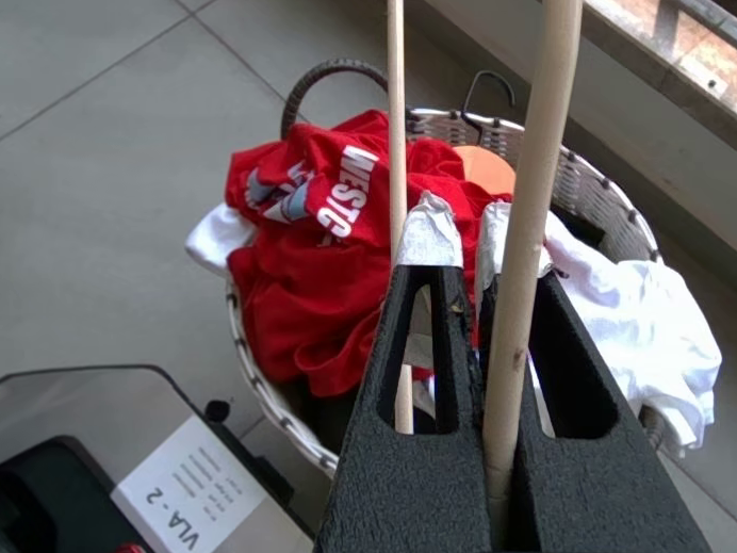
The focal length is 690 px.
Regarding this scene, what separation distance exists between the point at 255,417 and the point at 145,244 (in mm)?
293

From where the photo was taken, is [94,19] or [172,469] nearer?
[172,469]

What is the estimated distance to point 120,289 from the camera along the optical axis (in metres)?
0.956

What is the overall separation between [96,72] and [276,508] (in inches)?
31.37

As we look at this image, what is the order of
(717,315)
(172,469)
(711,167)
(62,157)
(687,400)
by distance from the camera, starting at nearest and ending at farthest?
(687,400) → (172,469) → (711,167) → (717,315) → (62,157)

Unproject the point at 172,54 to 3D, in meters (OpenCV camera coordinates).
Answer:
(-0.310, -0.352, 1.102)

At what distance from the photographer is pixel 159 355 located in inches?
36.15

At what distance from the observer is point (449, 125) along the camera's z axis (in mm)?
649

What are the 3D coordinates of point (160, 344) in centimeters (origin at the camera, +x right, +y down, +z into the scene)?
(-26.9, 8.7, 92.2)

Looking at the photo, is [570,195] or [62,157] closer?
[570,195]

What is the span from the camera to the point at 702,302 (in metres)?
0.897

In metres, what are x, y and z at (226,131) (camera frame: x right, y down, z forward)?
(-0.211, -0.218, 1.043)

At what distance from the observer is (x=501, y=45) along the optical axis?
3.099 ft

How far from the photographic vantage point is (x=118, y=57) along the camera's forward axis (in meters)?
1.108

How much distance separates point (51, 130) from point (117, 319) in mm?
333

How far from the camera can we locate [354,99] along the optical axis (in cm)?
105.3

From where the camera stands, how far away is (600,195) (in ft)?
1.981

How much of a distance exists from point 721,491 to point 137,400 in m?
0.669

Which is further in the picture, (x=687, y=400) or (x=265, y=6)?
(x=265, y=6)

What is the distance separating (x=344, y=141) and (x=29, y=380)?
388 millimetres

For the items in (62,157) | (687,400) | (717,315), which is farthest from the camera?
(62,157)

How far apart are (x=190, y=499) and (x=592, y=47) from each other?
64.6cm

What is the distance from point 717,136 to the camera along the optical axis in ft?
2.389
